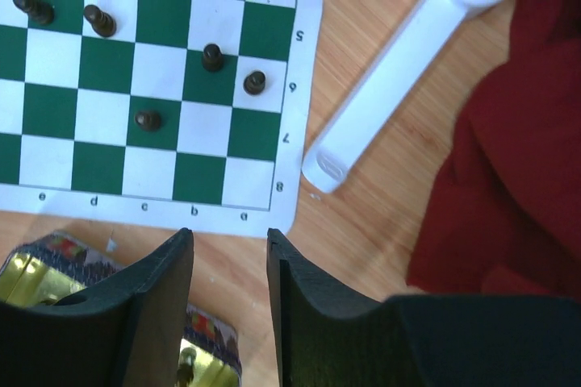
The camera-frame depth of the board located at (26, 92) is 244 mm.
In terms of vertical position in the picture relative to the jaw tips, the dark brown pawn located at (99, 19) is further up.
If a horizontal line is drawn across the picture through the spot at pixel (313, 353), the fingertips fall above it.
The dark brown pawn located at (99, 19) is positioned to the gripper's left.
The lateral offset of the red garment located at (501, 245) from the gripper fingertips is 180 mm right.
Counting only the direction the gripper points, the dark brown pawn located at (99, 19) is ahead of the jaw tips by 145 mm.
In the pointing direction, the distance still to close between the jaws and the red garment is 42 mm.
